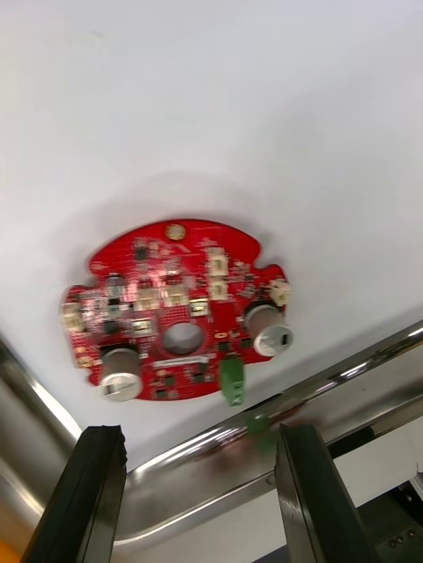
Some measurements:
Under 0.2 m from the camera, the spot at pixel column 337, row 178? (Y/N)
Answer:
Y
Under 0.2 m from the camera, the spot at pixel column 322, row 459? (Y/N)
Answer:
Y
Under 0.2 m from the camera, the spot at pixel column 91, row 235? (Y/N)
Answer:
Y
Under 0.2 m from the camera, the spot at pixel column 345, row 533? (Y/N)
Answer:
Y
